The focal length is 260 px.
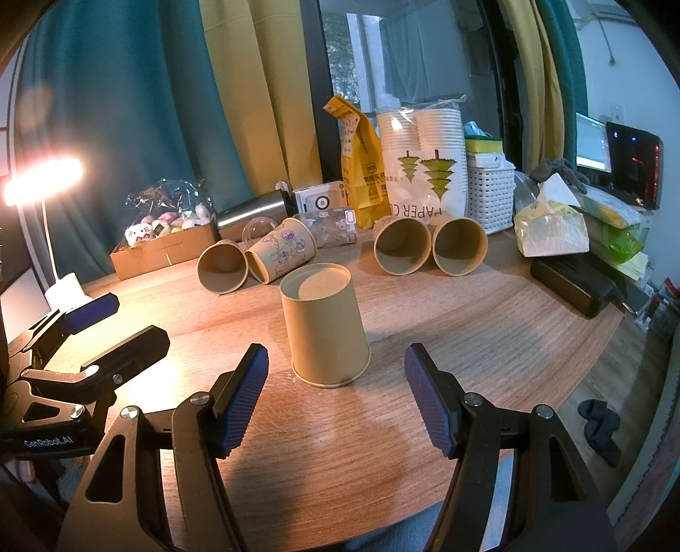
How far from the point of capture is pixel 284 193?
518 mm

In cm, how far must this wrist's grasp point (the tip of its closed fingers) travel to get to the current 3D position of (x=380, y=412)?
7.4

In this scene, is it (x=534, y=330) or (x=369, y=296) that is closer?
(x=534, y=330)

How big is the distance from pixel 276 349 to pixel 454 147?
0.346 m

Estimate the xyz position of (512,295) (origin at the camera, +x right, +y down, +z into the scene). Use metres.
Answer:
(0.197, 0.019, 0.244)

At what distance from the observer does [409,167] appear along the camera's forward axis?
35.9cm

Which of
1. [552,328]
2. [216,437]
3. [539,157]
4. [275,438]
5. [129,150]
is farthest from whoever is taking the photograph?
[539,157]

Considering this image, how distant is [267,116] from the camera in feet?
1.463

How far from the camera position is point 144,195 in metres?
0.448

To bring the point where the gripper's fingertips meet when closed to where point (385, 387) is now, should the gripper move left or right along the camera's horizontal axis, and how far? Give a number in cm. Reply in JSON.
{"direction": "right", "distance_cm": 3.6}

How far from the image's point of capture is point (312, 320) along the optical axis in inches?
6.68

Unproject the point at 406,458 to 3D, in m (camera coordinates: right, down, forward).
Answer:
(0.044, 0.112, 0.130)

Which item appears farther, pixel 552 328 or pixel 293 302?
pixel 552 328

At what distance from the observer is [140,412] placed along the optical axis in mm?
61

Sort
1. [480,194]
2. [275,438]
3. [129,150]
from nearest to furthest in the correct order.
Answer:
[275,438] → [480,194] → [129,150]

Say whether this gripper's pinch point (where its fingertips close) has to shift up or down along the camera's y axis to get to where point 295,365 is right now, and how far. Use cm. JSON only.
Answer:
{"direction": "down", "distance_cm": 3.5}

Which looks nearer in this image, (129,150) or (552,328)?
(552,328)

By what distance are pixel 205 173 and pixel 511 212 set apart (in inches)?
24.07

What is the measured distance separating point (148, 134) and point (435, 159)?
588mm

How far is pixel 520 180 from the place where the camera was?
14.01 inches

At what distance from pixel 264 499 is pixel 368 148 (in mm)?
508

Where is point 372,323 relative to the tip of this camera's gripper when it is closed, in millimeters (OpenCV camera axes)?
(34, 7, 123)

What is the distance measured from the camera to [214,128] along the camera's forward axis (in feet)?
1.363

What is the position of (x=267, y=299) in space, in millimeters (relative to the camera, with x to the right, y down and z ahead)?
(-85, 26, 316)

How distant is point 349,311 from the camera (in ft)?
0.586

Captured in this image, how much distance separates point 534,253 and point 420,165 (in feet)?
0.668

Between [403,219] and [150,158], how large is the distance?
552mm
